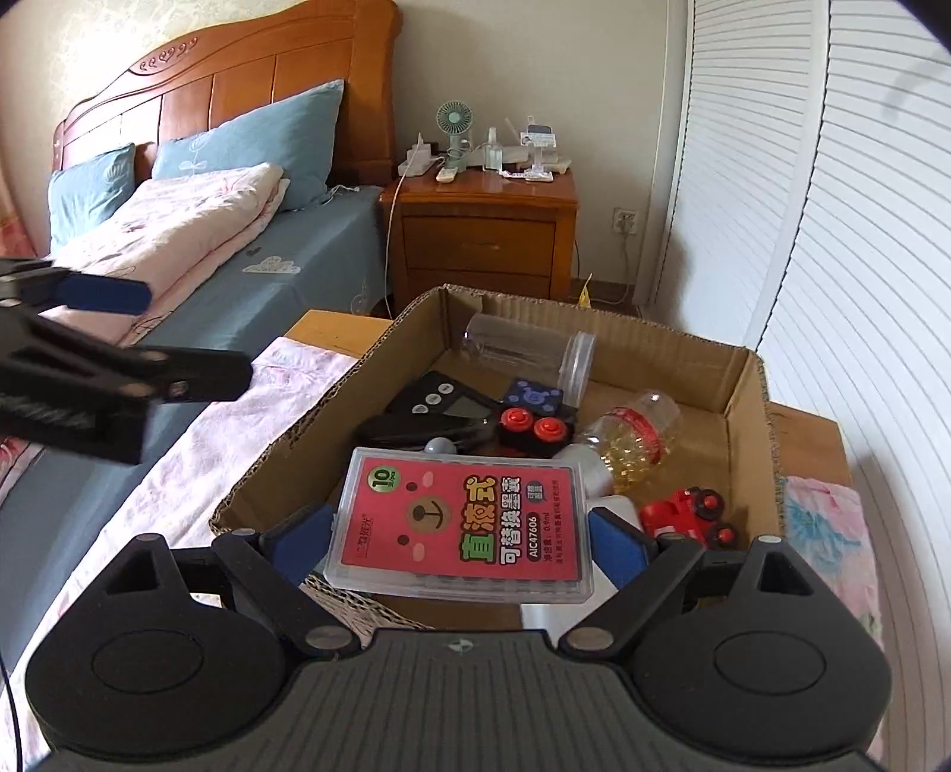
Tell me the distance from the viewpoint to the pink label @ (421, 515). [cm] Somewhere near 13.5 centimeters.
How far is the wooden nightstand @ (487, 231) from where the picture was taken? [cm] 100.5 centimeters.
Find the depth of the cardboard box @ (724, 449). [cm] About 27.8 centimeters from the camera.
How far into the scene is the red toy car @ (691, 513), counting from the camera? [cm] 20.2 centimeters.
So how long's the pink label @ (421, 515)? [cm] around 7.0 centimeters
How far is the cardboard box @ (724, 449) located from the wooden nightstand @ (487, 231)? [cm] 86.6 centimeters
